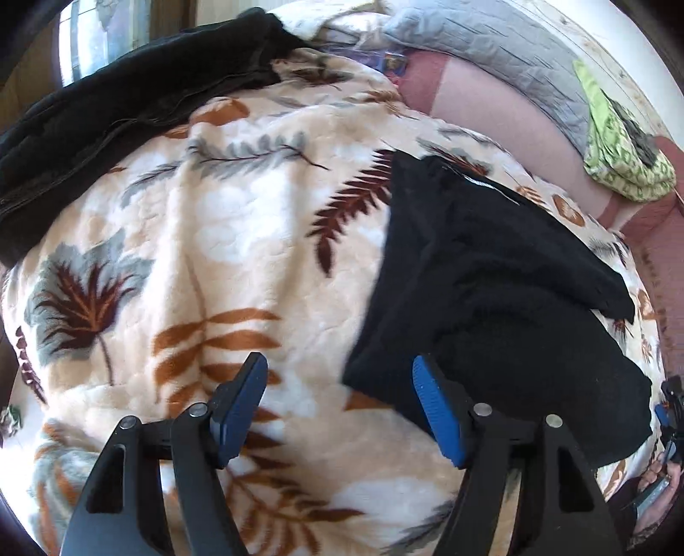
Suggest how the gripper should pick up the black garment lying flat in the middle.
Pinch a fold or edge and lift gently
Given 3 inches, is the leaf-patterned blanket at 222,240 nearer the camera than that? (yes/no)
no
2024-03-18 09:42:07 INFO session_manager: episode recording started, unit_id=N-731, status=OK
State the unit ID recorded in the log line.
N-731
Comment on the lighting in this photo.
The scene is lit well enough to see clearly, with a bright patch by the window at the upper left.
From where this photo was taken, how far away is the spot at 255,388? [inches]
3.7 inches
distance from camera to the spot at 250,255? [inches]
6.5 inches
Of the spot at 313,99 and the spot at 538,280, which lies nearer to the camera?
the spot at 538,280
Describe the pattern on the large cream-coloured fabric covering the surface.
Autumn leaves and fern fronds in brown, rust and grey
